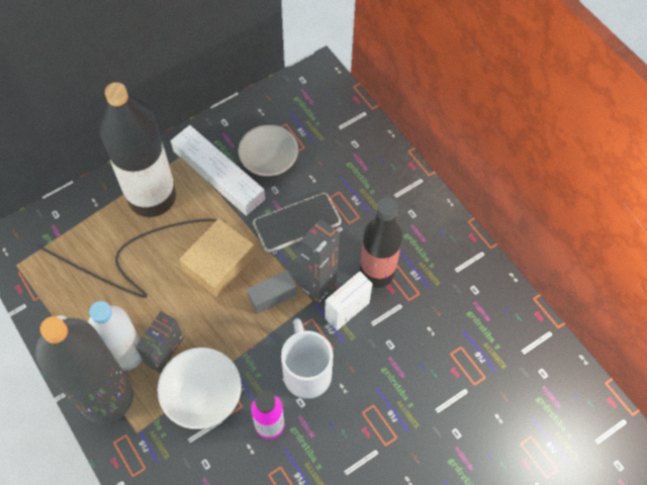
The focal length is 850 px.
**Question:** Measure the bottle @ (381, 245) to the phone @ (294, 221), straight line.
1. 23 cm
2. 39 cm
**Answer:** 1

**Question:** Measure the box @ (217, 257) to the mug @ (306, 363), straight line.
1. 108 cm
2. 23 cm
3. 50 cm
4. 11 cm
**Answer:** 2

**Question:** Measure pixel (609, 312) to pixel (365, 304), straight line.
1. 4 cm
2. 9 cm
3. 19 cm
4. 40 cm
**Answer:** 4

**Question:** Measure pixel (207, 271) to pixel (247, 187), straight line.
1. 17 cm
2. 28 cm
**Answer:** 1

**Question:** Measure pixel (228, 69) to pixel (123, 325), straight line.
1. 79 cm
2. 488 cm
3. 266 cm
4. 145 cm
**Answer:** 1

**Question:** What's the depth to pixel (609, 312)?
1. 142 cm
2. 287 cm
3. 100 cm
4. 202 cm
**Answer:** 1

